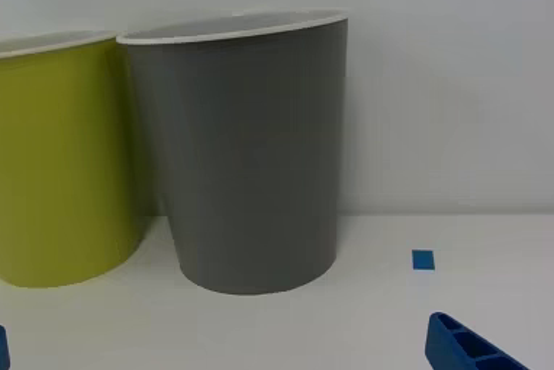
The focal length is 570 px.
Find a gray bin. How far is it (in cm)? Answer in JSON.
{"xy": [245, 142], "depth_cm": 44.6}
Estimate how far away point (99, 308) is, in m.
0.511
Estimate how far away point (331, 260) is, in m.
0.536
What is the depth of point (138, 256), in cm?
60.0
